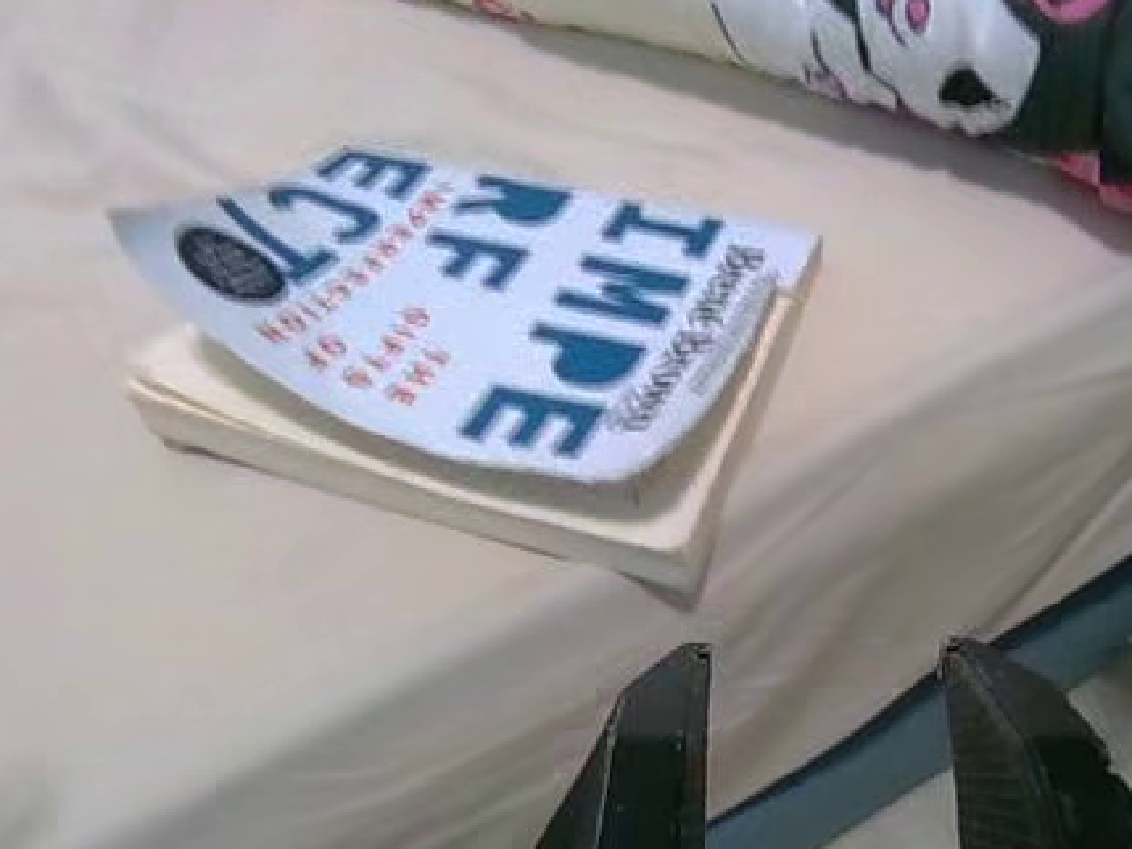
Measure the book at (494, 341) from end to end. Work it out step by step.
Physical size ≈ 20.2 cm
Endpoints: (119, 235), (757, 415)
Size in the image = √((757 - 119)² + (415 - 235)²) = 663 px
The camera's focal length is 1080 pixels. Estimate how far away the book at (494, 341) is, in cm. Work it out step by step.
Depth = focal length × physical size / size in the image = 1080 × 20.2 / 663 = 32.9 cm
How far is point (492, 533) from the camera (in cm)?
35.1
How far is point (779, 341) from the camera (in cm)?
37.2
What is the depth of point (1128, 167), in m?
0.374
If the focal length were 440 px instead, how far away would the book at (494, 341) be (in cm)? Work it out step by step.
Depth = focal length × physical size / size in the image = 440 × 20.2 / 663 = 13.4 cm
